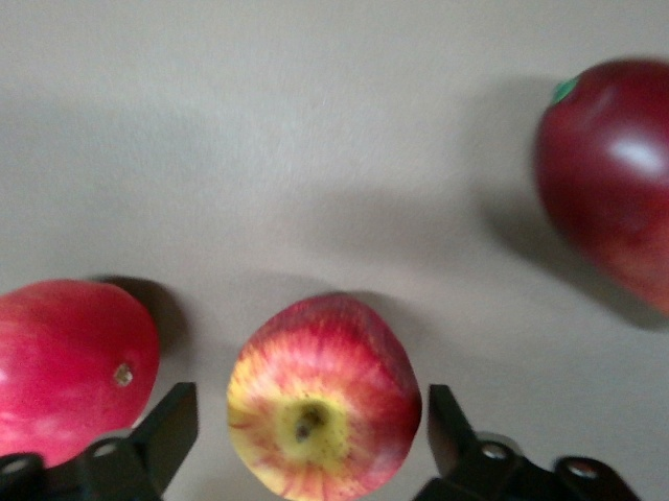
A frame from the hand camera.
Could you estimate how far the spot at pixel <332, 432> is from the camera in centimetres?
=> The spot at pixel <332, 432> has a depth from the camera of 13.1 centimeters.
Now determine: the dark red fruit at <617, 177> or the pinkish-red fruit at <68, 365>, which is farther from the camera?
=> Of the two, the dark red fruit at <617, 177> and the pinkish-red fruit at <68, 365>, the farther is the pinkish-red fruit.
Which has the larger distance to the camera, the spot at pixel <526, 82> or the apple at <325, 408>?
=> Between the apple at <325, 408> and the spot at pixel <526, 82>, the one that lies farther from the camera is the spot at pixel <526, 82>.
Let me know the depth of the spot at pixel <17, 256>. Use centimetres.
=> The spot at pixel <17, 256> appears at a camera distance of 20.5 centimeters.
